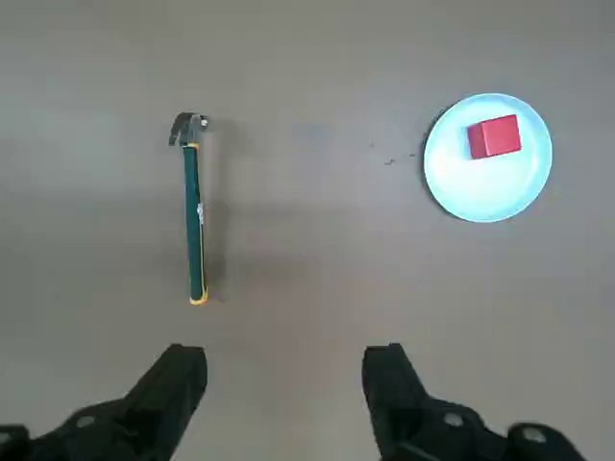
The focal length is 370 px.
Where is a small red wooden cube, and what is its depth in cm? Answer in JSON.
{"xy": [493, 136], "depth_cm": 50.4}
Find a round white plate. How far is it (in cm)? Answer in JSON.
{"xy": [461, 187], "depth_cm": 55.3}
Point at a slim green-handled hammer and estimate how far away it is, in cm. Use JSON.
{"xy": [195, 221], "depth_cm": 52.3}
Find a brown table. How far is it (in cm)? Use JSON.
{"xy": [317, 279], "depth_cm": 58.4}
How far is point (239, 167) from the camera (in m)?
0.56
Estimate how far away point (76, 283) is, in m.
0.59
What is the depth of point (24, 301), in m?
0.60
